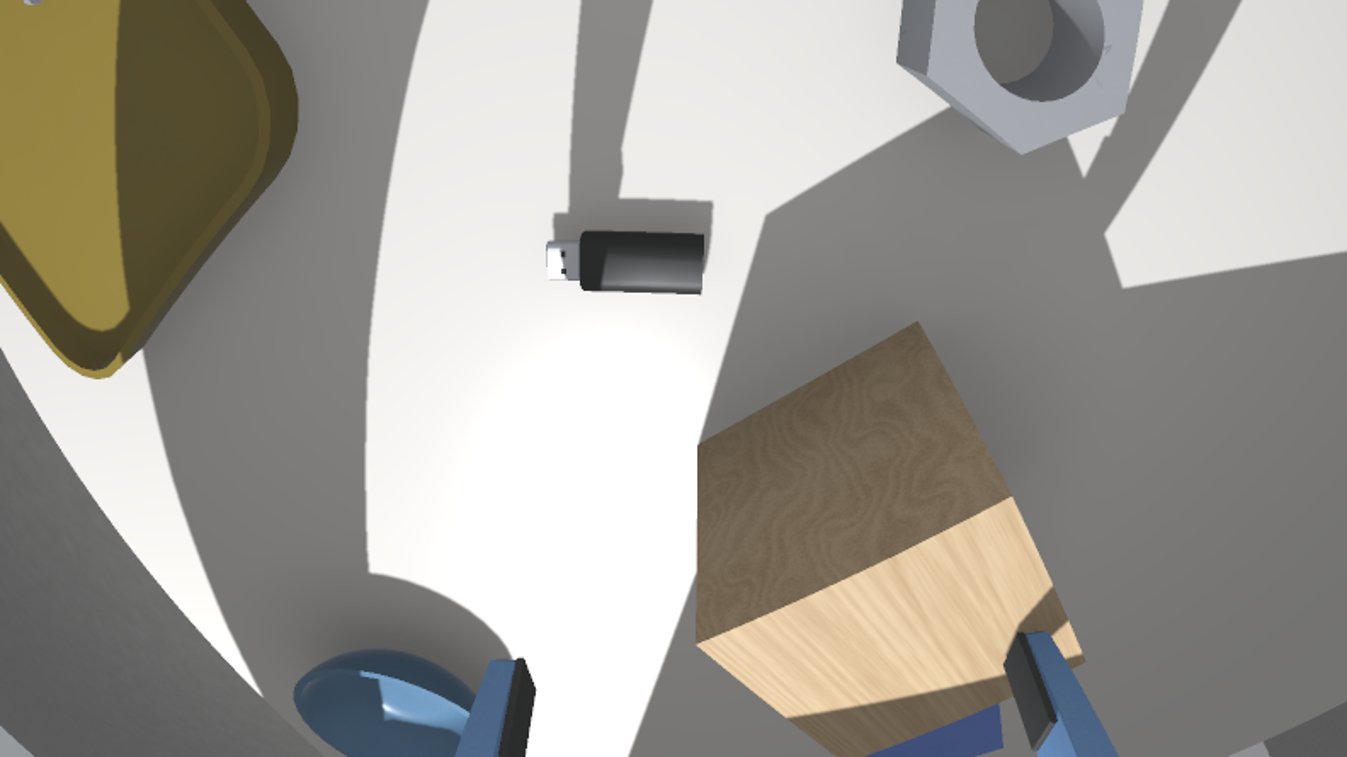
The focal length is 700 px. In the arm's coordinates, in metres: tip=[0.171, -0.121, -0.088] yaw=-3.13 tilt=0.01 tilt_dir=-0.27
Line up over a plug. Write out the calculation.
Plug: at (630, 262)
Going straight down, the gripper lands at: (776, 664)
Error right in the image: about -0.025 m
Error up in the image: about 0.056 m
Image right, in the arm's axes = (cos(yaw), sin(yaw)) = (cos(-3.13), sin(-3.13)) = (-1.000, -0.012)
Image up, in the arm's axes = (-sin(yaw), cos(yaw)) = (0.012, -1.000)
Move = error right * image right + error up * image up = -0.025 * (-1.000, -0.012) + 0.056 * (0.012, -1.000) = (0.026, -0.056) m
Goal = tip + move = (0.171, -0.121) + (0.026, -0.056) = (0.197, -0.177) m
Distance to move = sqrt(0.026^2 + (-0.056)^2) = 0.062 m
Lined up before moving (within 0.02 m)? 0.062 >= 0.02, so no
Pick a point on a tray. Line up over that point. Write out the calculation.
Tray: at (130, 159)
Going straight down, the gripper lands at: (776, 664)
Error right in the image: about -0.144 m
Error up in the image: about 0.093 m
Image right, in the arm's axes = (cos(yaw), sin(yaw)) = (cos(-3.13), sin(-3.13)) = (-1.000, -0.012)
Image up, in the arm's axes = (-sin(yaw), cos(yaw)) = (0.012, -1.000)
Move = error right * image right + error up * image up = -0.144 * (-1.000, -0.012) + 0.093 * (0.012, -1.000) = (0.145, -0.091) m
Goal = tip + move = (0.171, -0.121) + (0.145, -0.091) = (0.316, -0.212) m
Distance to move = sqrt(0.145^2 + (-0.091)^2) = 0.171 m
Lined up before moving (within 0.02 m)? 0.171 >= 0.02, so no
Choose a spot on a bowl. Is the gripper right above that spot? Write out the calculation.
Bowl: at (388, 711)
Going straight down, the gripper lands at: (776, 664)
Error right in the image: about -0.136 m
Error up in the image: about -0.114 m
Image right, in the arm's axes = (cos(yaw), sin(yaw)) = (cos(-3.13), sin(-3.13)) = (-1.000, -0.012)
Image up, in the arm's axes = (-sin(yaw), cos(yaw)) = (0.012, -1.000)
Move = error right * image right + error up * image up = -0.136 * (-1.000, -0.012) + (-0.114) * (0.012, -1.000) = (0.135, 0.116) m
Goal = tip + move = (0.171, -0.121) + (0.135, 0.116) = (0.306, -0.005) m
Distance to move = sqrt(0.135^2 + 0.116^2) = 0.178 m
Lined up (within 0.02 m)? 0.178 >= 0.02, so no
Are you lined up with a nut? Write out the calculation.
Nut: at (1053, 89)
Going straight down, the gripper lands at: (776, 664)
Error right in the image: about 0.052 m
Error up in the image: about 0.092 m
Image right, in the arm's axes = (cos(yaw), sin(yaw)) = (cos(-3.13), sin(-3.13)) = (-1.000, -0.012)
Image up, in the arm's axes = (-sin(yaw), cos(yaw)) = (0.012, -1.000)
Move = error right * image right + error up * image up = 0.052 * (-1.000, -0.012) + 0.092 * (0.012, -1.000) = (-0.051, -0.093) m
Goal = tip + move = (0.171, -0.121) + (-0.051, -0.093) = (0.120, -0.214) m
Distance to move = sqrt((-0.051)^2 + (-0.093)^2) = 0.106 m
Lined up (within 0.02 m)? 0.106 >= 0.02, so no
